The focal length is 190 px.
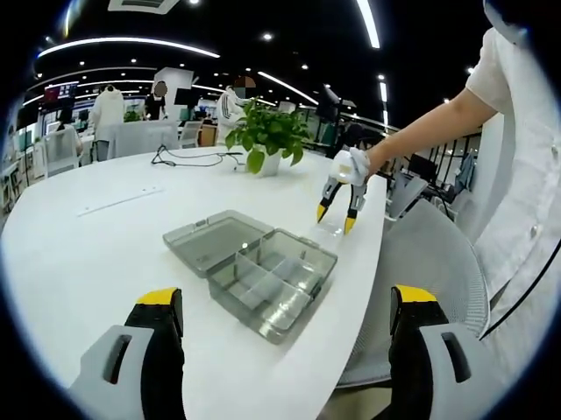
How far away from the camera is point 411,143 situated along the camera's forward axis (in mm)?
330

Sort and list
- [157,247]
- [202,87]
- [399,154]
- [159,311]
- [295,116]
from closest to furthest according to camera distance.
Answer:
[159,311] < [157,247] < [399,154] < [295,116] < [202,87]

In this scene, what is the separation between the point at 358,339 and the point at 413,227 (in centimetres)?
28.7

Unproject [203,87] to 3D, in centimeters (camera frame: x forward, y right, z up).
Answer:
(420.6, -238.7, 358.8)

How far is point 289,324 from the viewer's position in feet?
0.512

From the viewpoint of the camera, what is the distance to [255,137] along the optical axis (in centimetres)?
65.6

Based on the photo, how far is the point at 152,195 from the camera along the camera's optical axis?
0.409 metres

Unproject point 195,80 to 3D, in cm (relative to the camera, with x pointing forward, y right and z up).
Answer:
(396.3, -260.0, 379.1)

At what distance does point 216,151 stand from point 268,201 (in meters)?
0.745

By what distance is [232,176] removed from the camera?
67.3 centimetres

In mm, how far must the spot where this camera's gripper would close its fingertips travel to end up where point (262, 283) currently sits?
109

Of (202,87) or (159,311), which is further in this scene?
(202,87)

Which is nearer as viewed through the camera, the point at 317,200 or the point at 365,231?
the point at 365,231

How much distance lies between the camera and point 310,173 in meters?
0.983

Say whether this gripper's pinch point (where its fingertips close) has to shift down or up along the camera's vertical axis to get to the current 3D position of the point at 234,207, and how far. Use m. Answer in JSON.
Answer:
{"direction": "up", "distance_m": 0.062}

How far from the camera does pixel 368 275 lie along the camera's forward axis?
309 mm

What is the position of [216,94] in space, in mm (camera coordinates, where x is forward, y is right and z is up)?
(4447, -2041, 3433)

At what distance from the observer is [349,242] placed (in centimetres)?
40.5

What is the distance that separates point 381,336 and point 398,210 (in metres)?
1.267

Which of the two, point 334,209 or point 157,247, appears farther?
point 334,209

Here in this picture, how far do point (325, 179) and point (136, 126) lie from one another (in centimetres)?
116.7

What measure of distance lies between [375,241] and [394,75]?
14.318 feet

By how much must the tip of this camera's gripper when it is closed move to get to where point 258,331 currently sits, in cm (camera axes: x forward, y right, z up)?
(6.4, -3.4, -8.4)

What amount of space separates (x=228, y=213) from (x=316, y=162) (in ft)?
3.832

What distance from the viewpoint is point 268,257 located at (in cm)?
30.7

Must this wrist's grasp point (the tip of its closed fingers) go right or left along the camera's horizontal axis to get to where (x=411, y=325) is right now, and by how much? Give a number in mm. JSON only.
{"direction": "right", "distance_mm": 60}

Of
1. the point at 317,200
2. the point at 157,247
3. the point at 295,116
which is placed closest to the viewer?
the point at 157,247
